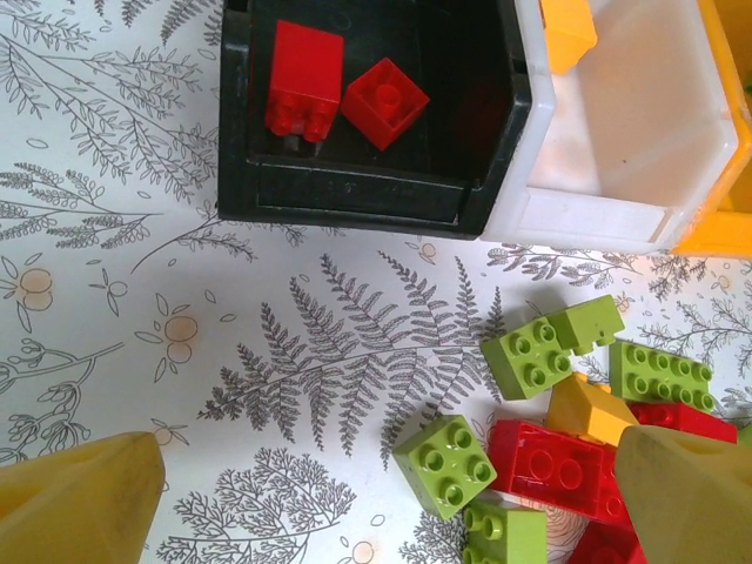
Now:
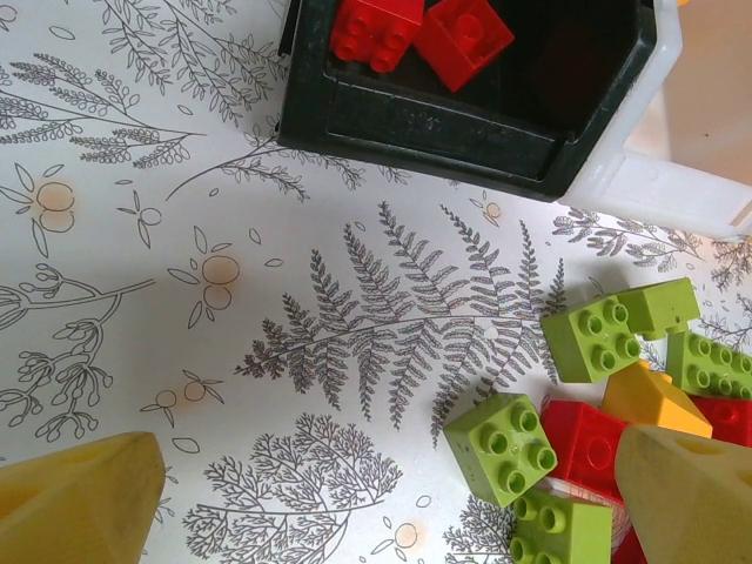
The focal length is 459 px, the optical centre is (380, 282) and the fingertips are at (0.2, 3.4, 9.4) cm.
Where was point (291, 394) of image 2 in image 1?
[250, 432]
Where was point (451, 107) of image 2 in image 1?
[365, 172]
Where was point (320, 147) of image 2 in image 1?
[255, 217]
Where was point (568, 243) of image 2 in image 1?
[503, 272]
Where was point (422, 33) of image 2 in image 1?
[346, 105]
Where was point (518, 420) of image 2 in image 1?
[453, 438]
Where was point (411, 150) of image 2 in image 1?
[336, 211]
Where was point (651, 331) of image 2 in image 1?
[577, 347]
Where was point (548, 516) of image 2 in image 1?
[488, 525]
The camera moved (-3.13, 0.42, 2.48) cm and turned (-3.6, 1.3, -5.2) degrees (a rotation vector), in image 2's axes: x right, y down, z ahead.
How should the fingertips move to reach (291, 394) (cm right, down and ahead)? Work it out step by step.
In image 1: (250, 432)
Lens distortion: small
With the camera's turn undone = (250, 432) rotated by (3.6, -1.3, 5.2) degrees = (229, 389)
Parallax in x = 229 - 291 = -62 px
Pixels from centre = 229 - 380 = -151 px
Depth = (focal length × move right - pixels from centre × move ahead) / parallax = (459 × (-3.13) - (-151) × 2.48) / (-62) = (-1436.67 - (-374.48)) / (-62) = -1062.19 / (-62) = 17.1 cm
Right of the camera = (x - centre x) × depth / focal length = (291 - 380) × 17.1 / 459 = -3.3 cm
Down from the camera = (y - centre y) × depth / focal length = (394 - 282) × 17.1 / 459 = 4.2 cm
From the fingertips = (right, down, depth) - fingertips = (-3.3, 4.2, 17.1) - (0.2, 3.4, 9.4) = (-3.5, 0.8, 7.7) cm
Between the fingers? no
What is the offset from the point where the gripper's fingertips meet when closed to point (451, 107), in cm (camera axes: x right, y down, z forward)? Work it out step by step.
In image 1: (365, 172)
Lens distortion: small
With the camera's turn undone = (365, 172) rotated by (3.6, -1.3, 5.2) degrees = (366, 140)
Parallax in x = 366 - 451 = -85 px
Pixels from centre = 366 - 380 = -14 px
Depth = (focal length × move right - pixels from centre × move ahead) / parallax = (459 × (-3.13) - (-14) × 2.48) / (-85) = (-1436.67 - (-34.72)) / (-85) = -1401.95 / (-85) = 16.5 cm
Right of the camera = (x - centre x) × depth / focal length = (451 - 380) × 16.5 / 459 = 2.6 cm
Down from the camera = (y - centre y) × depth / focal length = (107 - 282) × 16.5 / 459 = -6.3 cm
From the fingertips = (right, down, depth) - fingertips = (2.6, -6.3, 16.5) - (0.2, 3.4, 9.4) = (2.4, -9.7, 7.1) cm
Between the fingers? no
